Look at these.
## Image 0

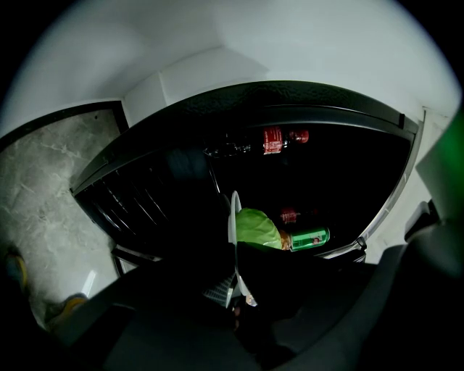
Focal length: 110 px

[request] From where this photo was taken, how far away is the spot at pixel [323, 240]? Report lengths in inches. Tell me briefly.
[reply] Approximately 7.9 inches.
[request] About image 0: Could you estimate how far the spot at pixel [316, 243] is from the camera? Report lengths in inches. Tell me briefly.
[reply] Estimated at 7.9 inches.
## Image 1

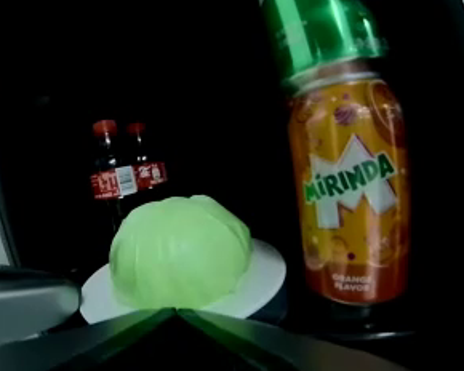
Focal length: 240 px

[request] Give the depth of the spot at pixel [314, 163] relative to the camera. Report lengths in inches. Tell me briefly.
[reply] Close to 4.6 inches.
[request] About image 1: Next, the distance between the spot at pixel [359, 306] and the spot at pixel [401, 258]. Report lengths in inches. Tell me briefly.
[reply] My estimate is 1.3 inches.
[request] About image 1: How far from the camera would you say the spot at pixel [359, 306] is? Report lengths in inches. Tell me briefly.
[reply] Its depth is about 4.5 inches.
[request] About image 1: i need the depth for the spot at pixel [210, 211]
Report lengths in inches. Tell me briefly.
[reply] 5.8 inches, roughly.
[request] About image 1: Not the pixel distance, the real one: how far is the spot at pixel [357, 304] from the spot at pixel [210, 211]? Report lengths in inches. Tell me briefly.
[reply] Best guess: 3.8 inches.
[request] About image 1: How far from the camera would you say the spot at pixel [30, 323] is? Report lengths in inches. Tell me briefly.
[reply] I'd say 3.6 inches.
